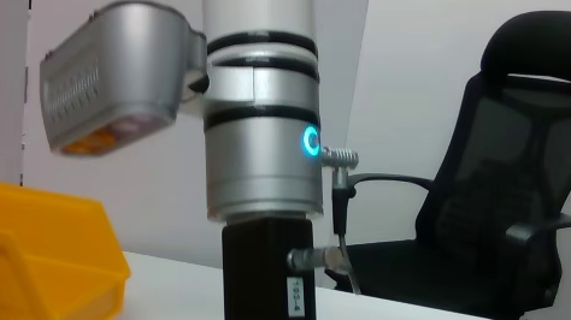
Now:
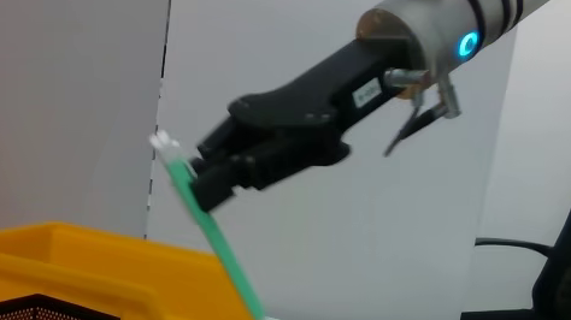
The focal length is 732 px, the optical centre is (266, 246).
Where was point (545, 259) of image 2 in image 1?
[426, 192]
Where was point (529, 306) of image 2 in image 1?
[412, 236]
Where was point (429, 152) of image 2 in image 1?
hidden
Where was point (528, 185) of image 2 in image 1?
[412, 122]
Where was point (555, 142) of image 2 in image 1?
[437, 79]
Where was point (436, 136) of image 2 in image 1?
hidden
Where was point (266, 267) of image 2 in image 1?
[144, 208]
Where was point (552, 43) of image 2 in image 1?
out of view
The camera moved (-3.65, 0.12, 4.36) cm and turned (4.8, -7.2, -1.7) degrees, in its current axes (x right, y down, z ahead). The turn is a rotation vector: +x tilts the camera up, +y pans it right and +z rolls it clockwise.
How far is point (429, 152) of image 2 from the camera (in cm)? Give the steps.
Same point in image 1: hidden, so can't triangulate
Depth by eye: about 84.3 cm
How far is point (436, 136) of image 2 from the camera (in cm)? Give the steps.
Same point in image 1: hidden, so can't triangulate
Depth by eye: about 83.8 cm
